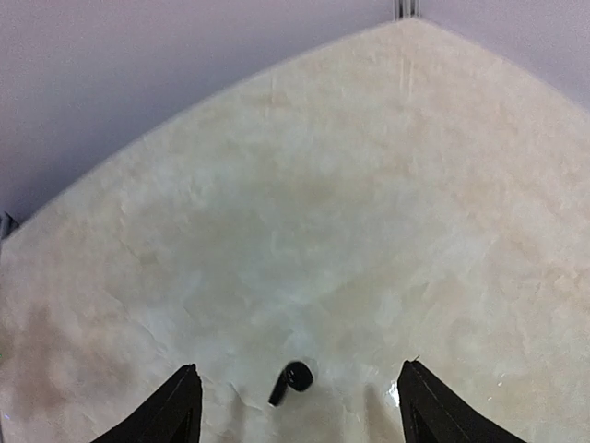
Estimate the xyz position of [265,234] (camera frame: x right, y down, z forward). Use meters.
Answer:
(-0.022, 0.011, 0.230)

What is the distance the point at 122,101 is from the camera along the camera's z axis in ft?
1.129

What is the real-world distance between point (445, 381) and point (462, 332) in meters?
0.031

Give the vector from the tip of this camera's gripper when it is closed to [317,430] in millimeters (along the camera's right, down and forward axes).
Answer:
(11, 66, 57)

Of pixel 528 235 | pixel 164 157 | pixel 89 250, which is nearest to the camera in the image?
pixel 528 235

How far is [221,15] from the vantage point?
1.094 ft

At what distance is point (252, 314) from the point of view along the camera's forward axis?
7.80 inches

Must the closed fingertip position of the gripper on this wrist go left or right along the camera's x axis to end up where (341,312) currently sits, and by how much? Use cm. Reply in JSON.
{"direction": "right", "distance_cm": 2.7}

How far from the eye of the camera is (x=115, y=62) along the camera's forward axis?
1.002 ft

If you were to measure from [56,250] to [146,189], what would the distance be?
0.417 ft

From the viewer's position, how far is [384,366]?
0.164 m

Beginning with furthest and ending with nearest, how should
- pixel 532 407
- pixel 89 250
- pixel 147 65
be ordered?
pixel 147 65
pixel 89 250
pixel 532 407

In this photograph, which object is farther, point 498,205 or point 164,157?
point 164,157

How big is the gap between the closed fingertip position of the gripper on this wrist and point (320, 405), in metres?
0.085

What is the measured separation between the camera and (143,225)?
0.261 metres

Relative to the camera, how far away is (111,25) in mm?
272

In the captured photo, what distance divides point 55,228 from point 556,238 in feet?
1.587

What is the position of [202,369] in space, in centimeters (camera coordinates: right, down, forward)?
(-6.1, 9.7, 18.2)

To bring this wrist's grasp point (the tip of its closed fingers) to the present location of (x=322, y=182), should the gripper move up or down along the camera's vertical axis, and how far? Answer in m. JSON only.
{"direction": "up", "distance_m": 0.083}

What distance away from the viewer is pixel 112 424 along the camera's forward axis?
165 millimetres

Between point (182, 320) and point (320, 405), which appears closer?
point (320, 405)

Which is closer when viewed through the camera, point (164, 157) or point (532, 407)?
point (532, 407)

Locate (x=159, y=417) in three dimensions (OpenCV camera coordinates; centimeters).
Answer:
(-3.4, 4.9, 6.2)

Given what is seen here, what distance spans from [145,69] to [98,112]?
0.269 feet

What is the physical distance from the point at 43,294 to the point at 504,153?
45.7cm

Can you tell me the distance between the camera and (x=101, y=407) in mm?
173

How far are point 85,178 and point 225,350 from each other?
0.290 meters
